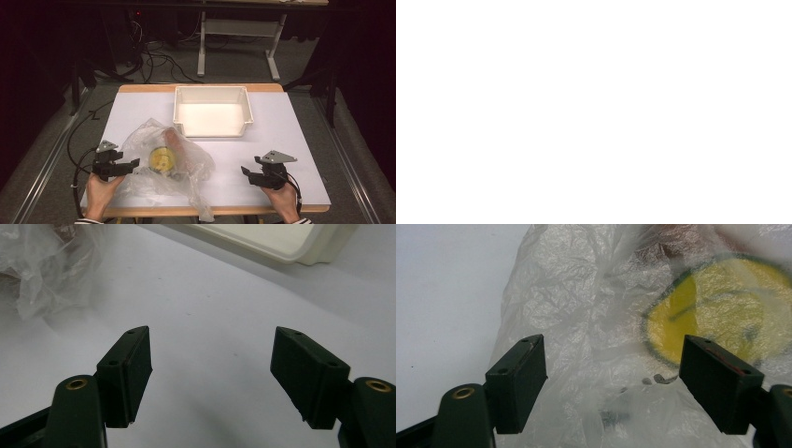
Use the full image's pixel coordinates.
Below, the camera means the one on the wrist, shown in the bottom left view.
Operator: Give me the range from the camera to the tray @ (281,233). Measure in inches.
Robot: I'd say 9.6 in.
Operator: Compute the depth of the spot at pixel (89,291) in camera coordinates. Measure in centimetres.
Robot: 20.0 cm.
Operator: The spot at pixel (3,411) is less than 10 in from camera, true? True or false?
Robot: True.
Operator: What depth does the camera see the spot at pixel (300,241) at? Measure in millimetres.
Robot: About 238 mm.
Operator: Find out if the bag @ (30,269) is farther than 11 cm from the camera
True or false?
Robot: True.
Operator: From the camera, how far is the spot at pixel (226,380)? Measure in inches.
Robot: Close to 6.2 in.
